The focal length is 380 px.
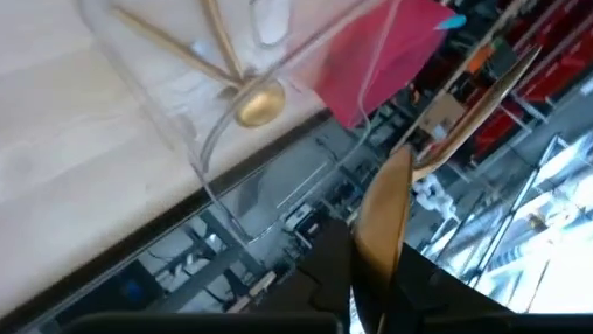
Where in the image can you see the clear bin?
[151,69]

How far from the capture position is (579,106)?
12.533 feet

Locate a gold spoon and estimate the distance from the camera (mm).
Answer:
[390, 221], 83 mm

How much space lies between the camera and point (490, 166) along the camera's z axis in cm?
456.0

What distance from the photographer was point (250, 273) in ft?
9.32

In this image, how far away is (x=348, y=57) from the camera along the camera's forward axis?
1.403 ft

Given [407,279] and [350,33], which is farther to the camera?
[350,33]

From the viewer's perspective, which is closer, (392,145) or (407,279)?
(407,279)

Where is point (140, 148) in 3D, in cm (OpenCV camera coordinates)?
(-12.4, -1.4, 30.7)

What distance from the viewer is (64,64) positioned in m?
0.20

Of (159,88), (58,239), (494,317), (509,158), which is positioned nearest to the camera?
(494,317)

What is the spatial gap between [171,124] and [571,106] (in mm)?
4728

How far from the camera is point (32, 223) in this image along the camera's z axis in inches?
10.82

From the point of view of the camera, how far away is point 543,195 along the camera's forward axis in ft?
14.08

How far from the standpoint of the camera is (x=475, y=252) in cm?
487.8

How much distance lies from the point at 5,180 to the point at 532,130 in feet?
16.06

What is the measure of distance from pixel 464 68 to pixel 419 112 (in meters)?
0.61

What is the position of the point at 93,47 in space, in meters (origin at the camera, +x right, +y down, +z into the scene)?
(-0.108, -0.064, 0.206)

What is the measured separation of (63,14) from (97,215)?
198 millimetres
